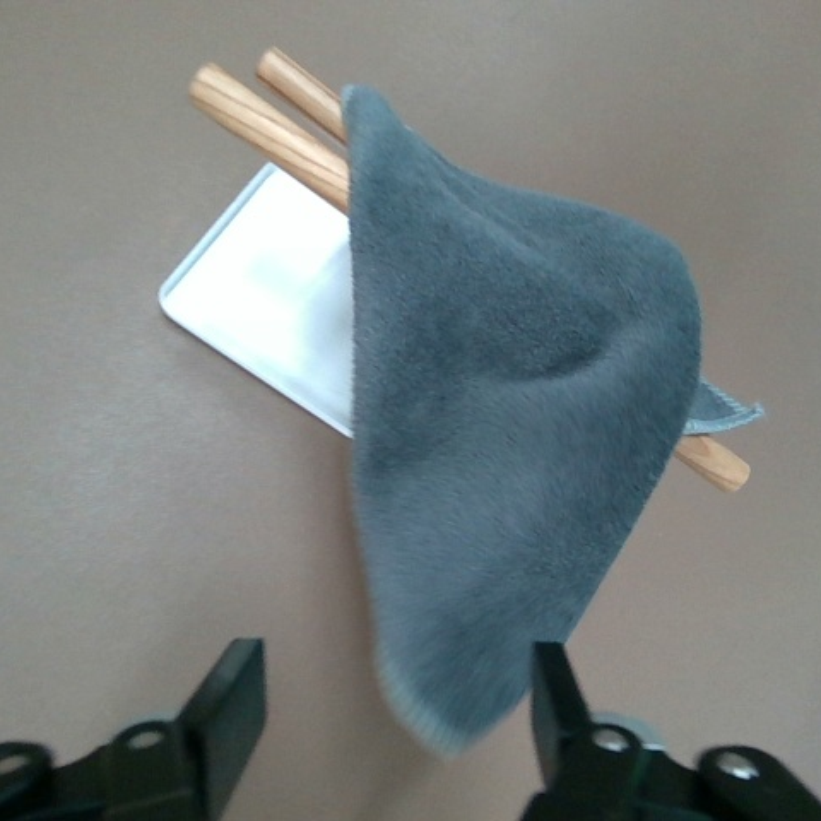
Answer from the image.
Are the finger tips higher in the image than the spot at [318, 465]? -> no
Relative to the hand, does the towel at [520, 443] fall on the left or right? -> right
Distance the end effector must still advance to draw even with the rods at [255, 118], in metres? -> 0.056 m
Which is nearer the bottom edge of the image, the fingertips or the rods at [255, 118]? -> the fingertips
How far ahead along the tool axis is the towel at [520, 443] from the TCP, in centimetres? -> 4.8 cm
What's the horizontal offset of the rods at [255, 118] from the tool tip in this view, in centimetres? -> left 4.8 cm
